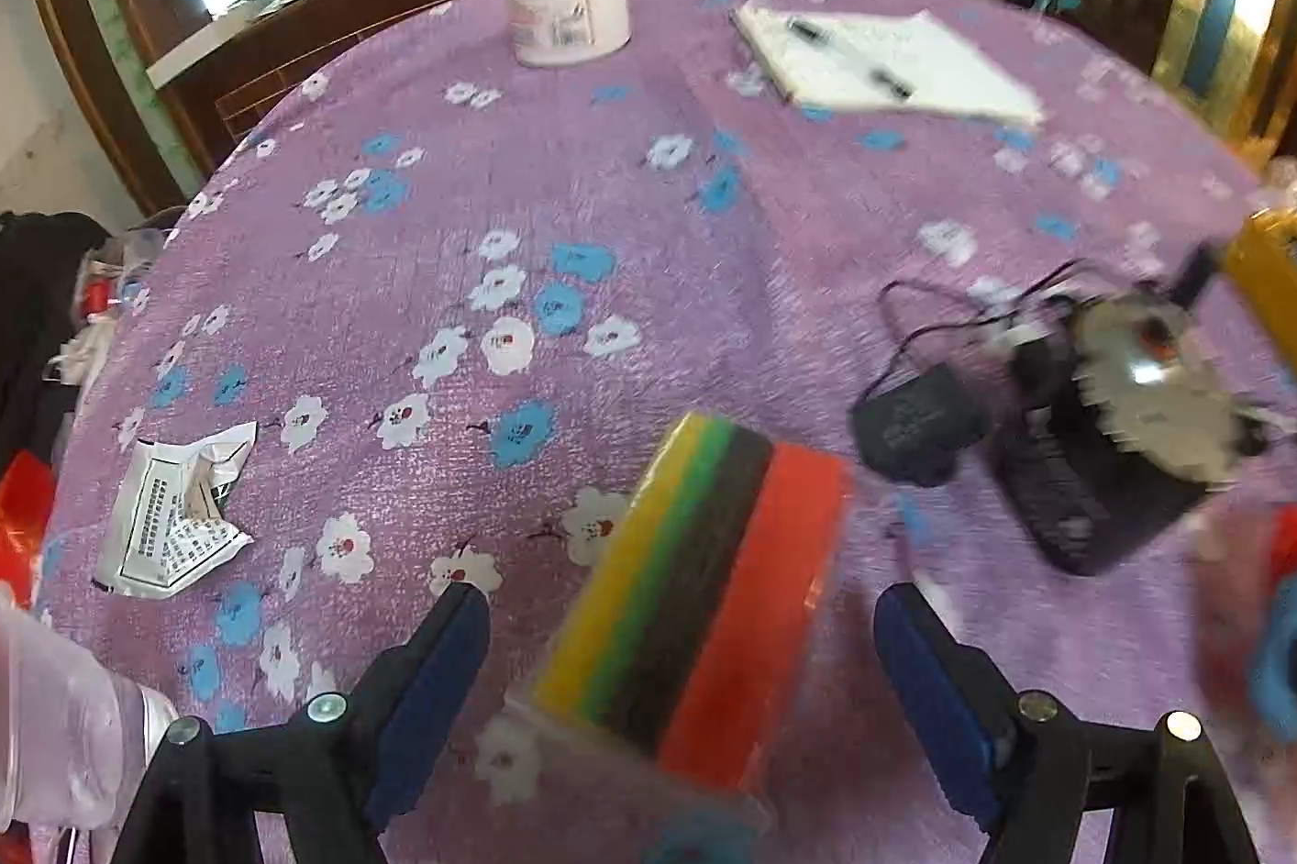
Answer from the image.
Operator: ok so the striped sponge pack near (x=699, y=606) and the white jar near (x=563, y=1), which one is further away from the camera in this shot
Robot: the white jar
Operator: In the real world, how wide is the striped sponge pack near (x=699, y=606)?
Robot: 5.0 cm
